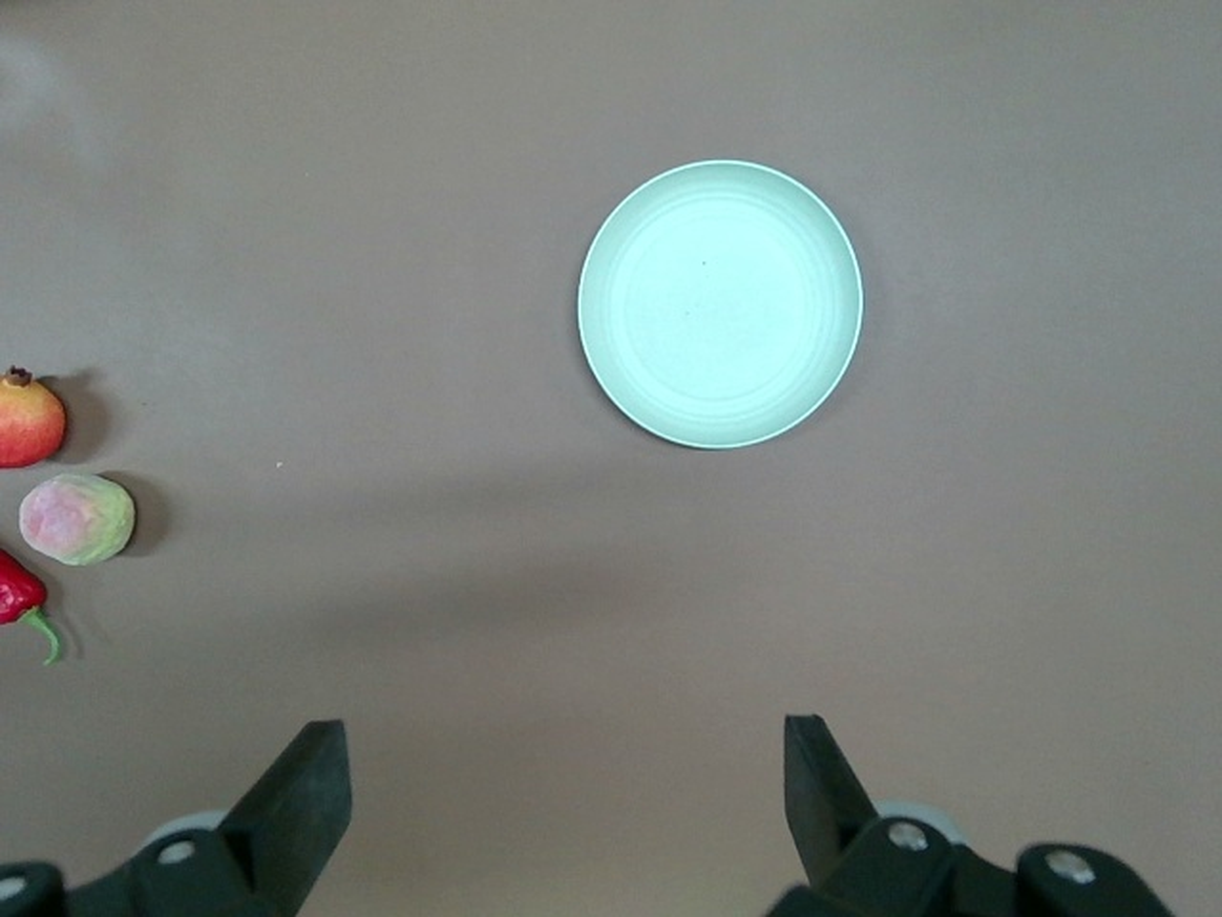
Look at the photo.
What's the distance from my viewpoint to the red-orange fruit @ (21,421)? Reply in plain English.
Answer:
The depth is 58.5 cm.
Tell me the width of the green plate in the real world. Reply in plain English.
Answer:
22.7 cm
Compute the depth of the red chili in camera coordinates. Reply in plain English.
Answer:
63.7 cm from the camera.
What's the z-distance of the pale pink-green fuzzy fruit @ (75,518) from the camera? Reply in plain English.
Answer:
Somewhere near 59.2 cm.
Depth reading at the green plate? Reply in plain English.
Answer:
Looks like 60.1 cm.
